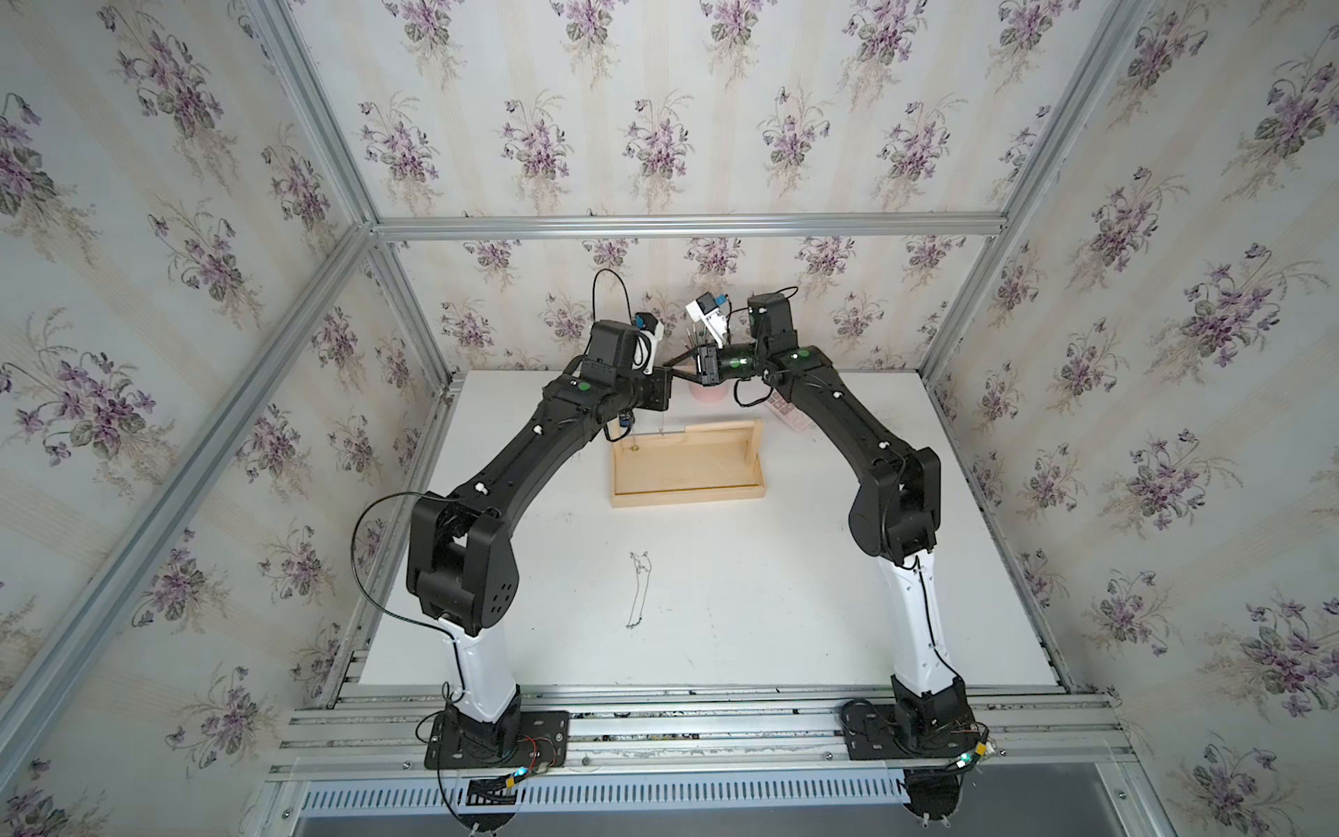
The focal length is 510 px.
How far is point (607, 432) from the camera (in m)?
0.742
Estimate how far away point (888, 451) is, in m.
0.610
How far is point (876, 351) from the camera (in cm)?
125.0
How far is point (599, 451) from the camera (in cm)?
107.7
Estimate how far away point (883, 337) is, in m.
1.210
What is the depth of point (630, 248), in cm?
103.1
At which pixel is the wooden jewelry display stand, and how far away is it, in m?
(722, 464), 1.063 m
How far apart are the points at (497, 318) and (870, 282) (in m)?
0.826
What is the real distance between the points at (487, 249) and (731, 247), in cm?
49.1
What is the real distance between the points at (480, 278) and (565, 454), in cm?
64.6
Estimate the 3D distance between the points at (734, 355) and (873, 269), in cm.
47.6
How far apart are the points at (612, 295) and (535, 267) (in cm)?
17.0
